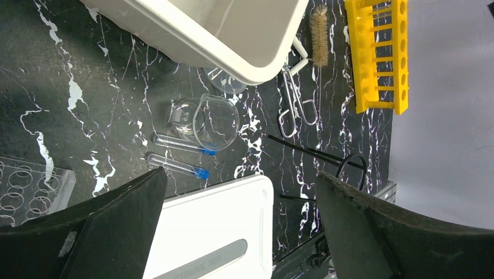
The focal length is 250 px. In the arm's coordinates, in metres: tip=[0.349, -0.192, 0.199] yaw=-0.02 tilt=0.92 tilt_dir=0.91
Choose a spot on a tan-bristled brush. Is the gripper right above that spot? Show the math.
Tan-bristled brush: at (319, 32)
Going straight down, the gripper lands at: (141, 134)
Error right in the picture ~ 0.290 m
Error up in the picture ~ 0.150 m
Picture right, in the arm's axes = (cos(yaw), sin(yaw)) = (cos(-0.02), sin(-0.02)) = (1.000, -0.020)
Picture up, in the arm's axes = (-sin(yaw), cos(yaw)) = (0.020, 1.000)
Move = error right * picture right + error up * picture up = 0.290 * (1.000, -0.020) + 0.150 * (0.020, 1.000) = (0.293, 0.144) m
Target = tip + move = (0.349, -0.192) + (0.293, 0.144) = (0.642, -0.048) m
Length of the move = sqrt(0.293**2 + 0.144**2) = 0.326 m
Lined up (within 0.02 m)? 0.326 >= 0.02, so no
